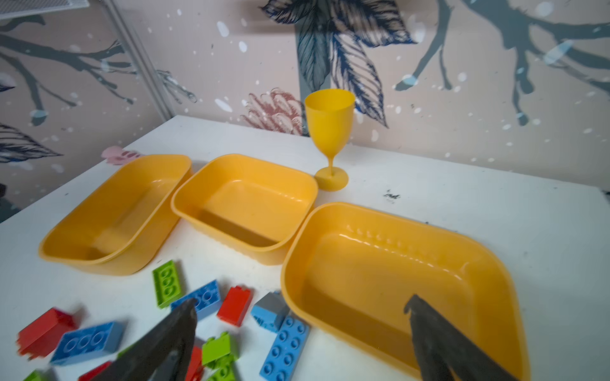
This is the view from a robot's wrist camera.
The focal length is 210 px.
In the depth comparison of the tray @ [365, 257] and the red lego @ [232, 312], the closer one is the red lego.
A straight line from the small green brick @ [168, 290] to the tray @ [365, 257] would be 30 centimetres long.
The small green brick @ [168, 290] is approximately 3 centimetres in width.
